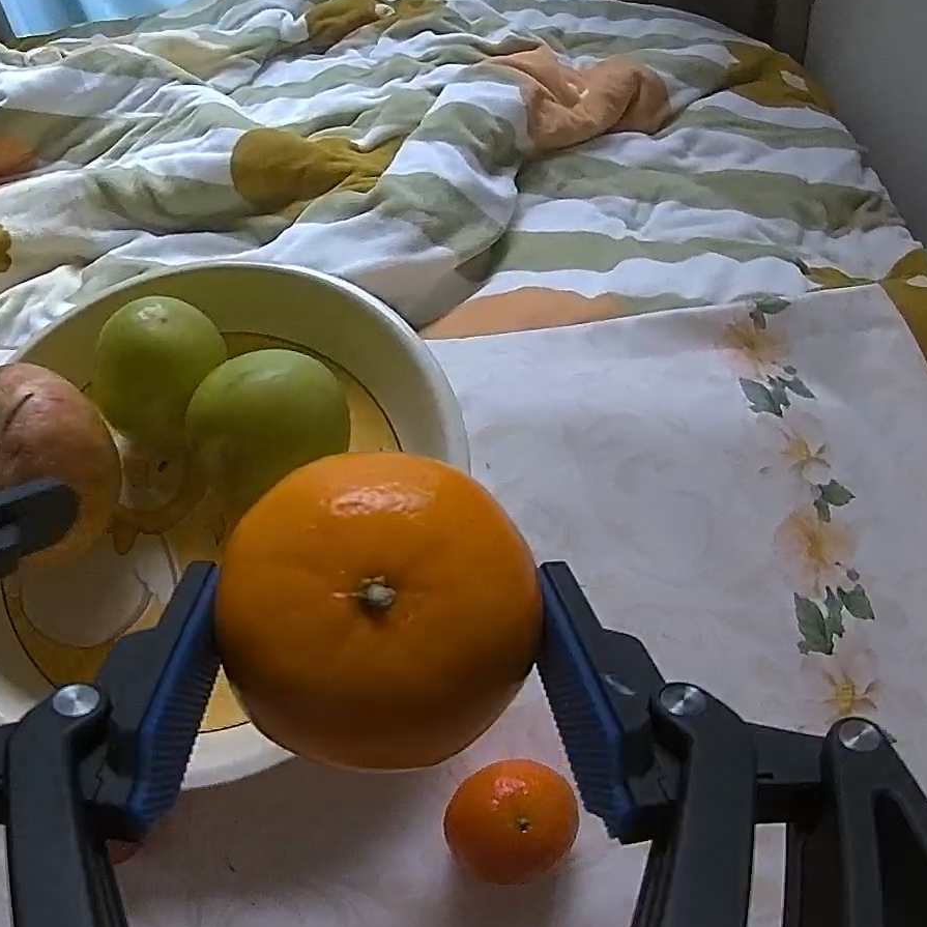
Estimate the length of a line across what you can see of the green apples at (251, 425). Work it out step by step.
True size ≈ 5.4 cm
Edge pixels: (192, 461), (336, 375)
Apparent size = √((336 - 192)² + (461 - 375)²) = 168 px
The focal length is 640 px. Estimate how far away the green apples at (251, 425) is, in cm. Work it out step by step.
Distance = focal length × true size / apparent size = 640 × 5.4 / 168 = 20.6 cm
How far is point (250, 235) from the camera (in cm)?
60.3
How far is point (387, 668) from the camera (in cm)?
8.7
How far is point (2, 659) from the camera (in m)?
0.181
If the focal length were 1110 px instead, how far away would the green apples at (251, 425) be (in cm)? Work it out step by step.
Distance = focal length × true size / apparent size = 1110 × 5.4 / 168 = 35.7 cm
